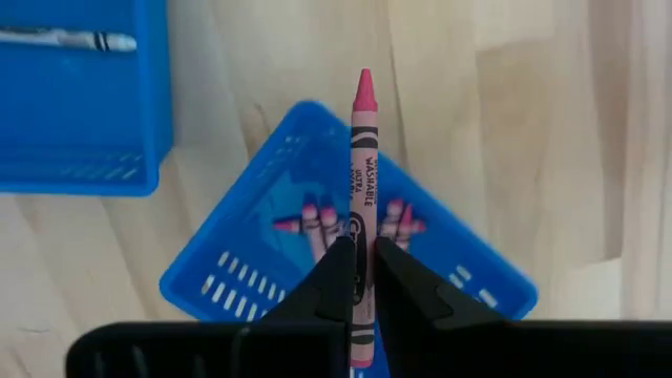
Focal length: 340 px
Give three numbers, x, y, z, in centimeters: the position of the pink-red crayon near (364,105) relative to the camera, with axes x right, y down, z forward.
[0.9, -2.5, 10.0]
